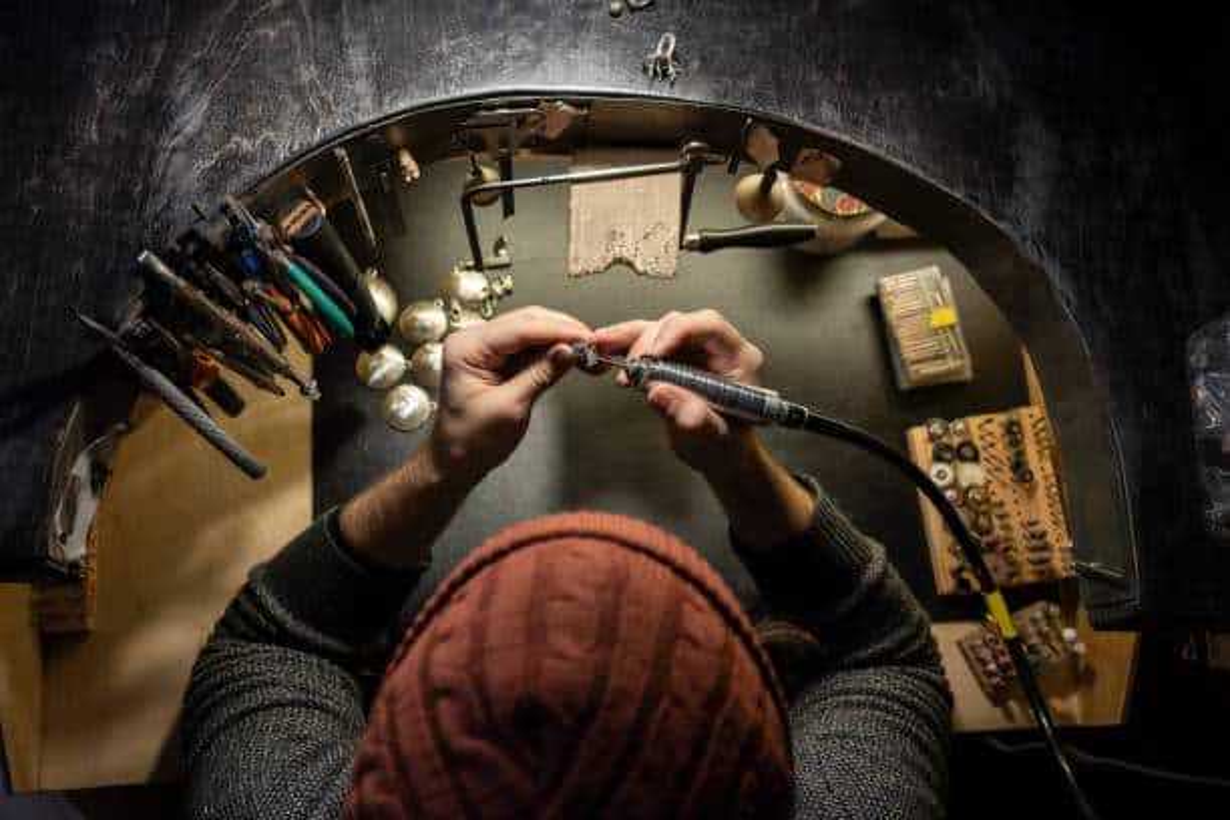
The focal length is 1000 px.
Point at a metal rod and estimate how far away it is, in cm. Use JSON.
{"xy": [356, 197], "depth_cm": 73.9}
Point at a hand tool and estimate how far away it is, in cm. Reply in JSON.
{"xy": [581, 177], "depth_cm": 81.1}
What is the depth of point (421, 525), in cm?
75.2
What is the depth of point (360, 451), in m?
0.929
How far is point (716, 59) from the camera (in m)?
0.712
